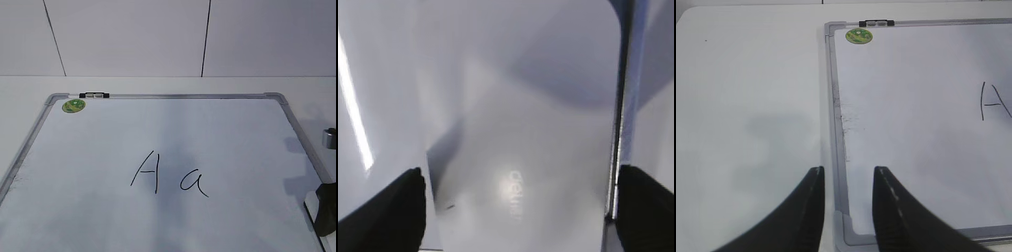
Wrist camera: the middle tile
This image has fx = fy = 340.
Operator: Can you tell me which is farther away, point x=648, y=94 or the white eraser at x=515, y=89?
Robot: point x=648, y=94
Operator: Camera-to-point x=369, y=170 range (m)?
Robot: 0.178 meters
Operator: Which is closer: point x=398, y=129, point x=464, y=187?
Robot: point x=464, y=187
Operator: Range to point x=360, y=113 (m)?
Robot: 0.163 meters
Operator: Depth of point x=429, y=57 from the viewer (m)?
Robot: 0.107 meters
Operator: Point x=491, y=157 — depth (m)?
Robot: 0.114 meters
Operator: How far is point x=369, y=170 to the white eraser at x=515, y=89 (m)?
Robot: 0.108 meters
